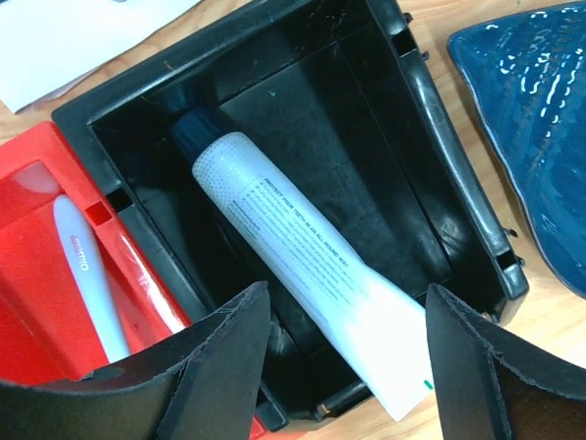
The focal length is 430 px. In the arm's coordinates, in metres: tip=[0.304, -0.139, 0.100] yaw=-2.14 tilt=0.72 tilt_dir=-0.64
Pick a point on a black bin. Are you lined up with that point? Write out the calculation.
Black bin: at (307, 68)
Where the gripper would land, going straight down: (340, 262)
Error right in the picture ~ -0.017 m
Error up in the picture ~ 0.091 m
Picture right, in the arm's axes = (cos(yaw), sin(yaw)) = (cos(-2.14), sin(-2.14)) = (-0.539, -0.842)
Picture up, in the arm's axes = (-sin(yaw), cos(yaw)) = (0.842, -0.539)
Move = error right * picture right + error up * picture up = -0.017 * (-0.539, -0.842) + 0.091 * (0.842, -0.539) = (0.086, -0.035) m
Target = tip + move = (0.304, -0.139) + (0.086, -0.035) = (0.390, -0.174) m
Distance to move = sqrt(0.086**2 + (-0.035)**2) = 0.093 m
Lined up (within 0.02 m)? 0.093 >= 0.02, so no
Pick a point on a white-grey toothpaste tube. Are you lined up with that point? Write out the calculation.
White-grey toothpaste tube: at (368, 315)
Where the gripper would land, going straight down: (340, 262)
Error right in the picture ~ 0.013 m
Error up in the picture ~ -0.024 m
Picture right, in the arm's axes = (cos(yaw), sin(yaw)) = (cos(-2.14), sin(-2.14)) = (-0.539, -0.842)
Picture up, in the arm's axes = (-sin(yaw), cos(yaw)) = (0.842, -0.539)
Move = error right * picture right + error up * picture up = 0.013 * (-0.539, -0.842) + (-0.024) * (0.842, -0.539) = (-0.027, 0.002) m
Target = tip + move = (0.304, -0.139) + (-0.027, 0.002) = (0.277, -0.137) m
Distance to move = sqrt((-0.027)**2 + 0.002**2) = 0.027 m
Lined up (within 0.02 m)? 0.027 >= 0.02, so no
